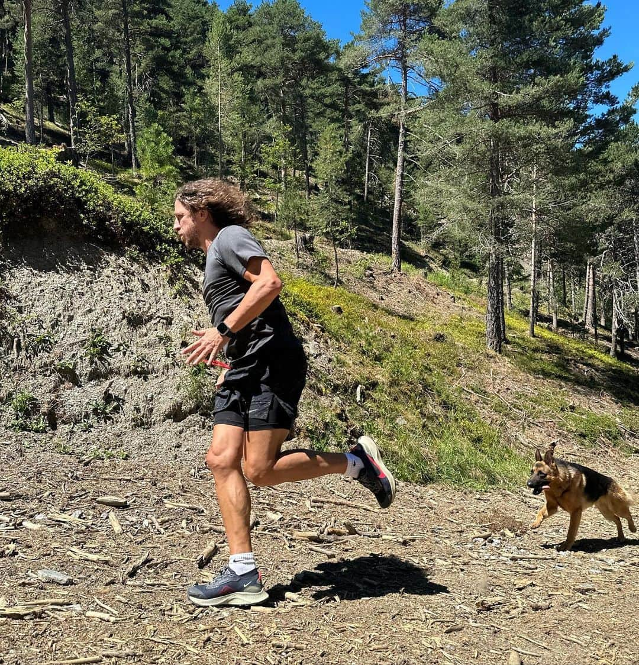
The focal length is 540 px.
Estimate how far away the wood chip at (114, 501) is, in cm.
456.6
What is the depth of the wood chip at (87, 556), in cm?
360.9
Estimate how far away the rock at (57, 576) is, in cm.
324.8
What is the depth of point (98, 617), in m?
2.896
